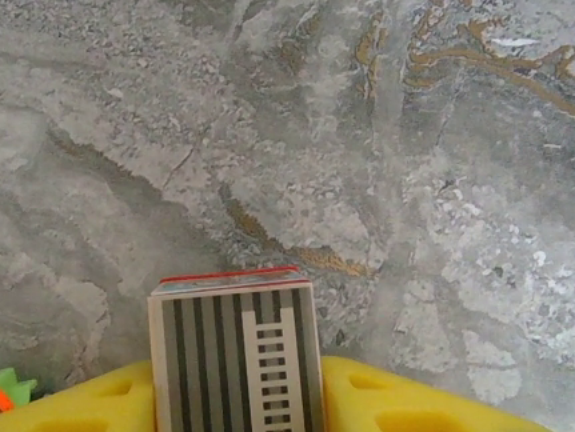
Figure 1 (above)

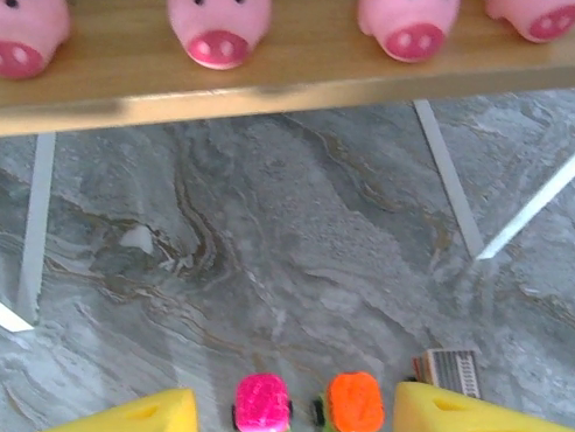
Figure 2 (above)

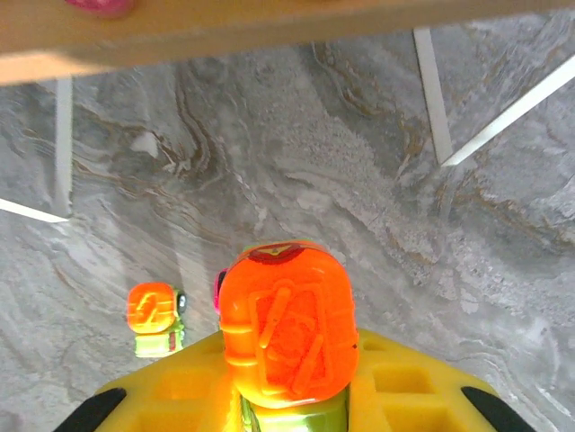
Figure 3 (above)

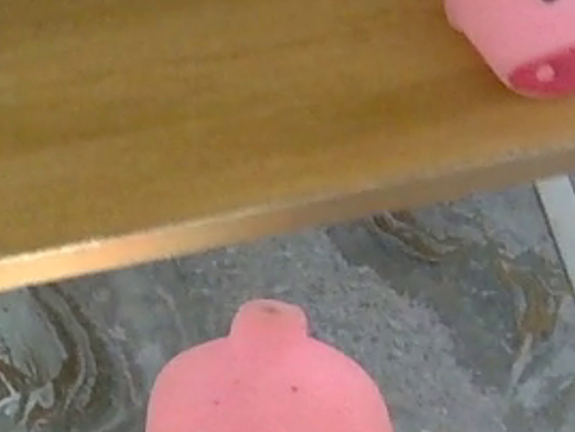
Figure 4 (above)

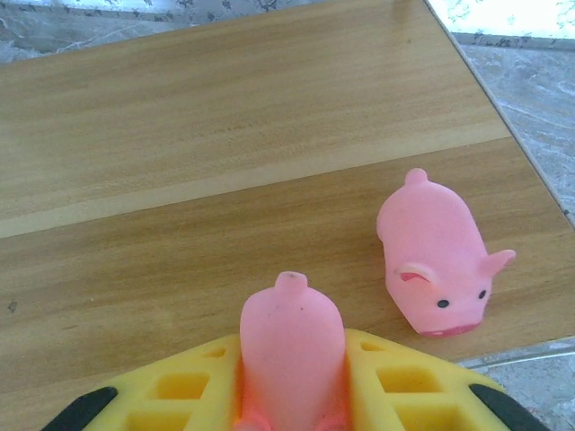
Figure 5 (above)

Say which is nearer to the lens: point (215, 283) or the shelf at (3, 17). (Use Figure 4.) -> The shelf at (3, 17) is the nearer one.
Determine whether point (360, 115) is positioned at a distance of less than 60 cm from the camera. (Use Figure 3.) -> Yes.
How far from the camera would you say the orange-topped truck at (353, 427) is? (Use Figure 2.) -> 21 cm from the camera.
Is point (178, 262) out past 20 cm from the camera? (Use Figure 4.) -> Yes.
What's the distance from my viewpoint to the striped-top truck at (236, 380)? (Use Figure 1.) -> It's 8 cm away.
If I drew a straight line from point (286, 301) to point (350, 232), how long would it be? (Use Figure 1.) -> Around 4 cm.
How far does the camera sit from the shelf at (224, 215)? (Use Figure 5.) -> It's about 14 cm away.
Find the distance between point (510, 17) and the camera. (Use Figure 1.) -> Around 13 cm.
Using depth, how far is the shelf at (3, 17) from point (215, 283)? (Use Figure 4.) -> 16 cm
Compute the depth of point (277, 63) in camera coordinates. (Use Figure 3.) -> It's roughly 27 cm from the lens.
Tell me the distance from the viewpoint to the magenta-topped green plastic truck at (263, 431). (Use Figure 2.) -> 21 cm or so.
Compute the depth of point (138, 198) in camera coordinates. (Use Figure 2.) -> 31 cm, roughly.
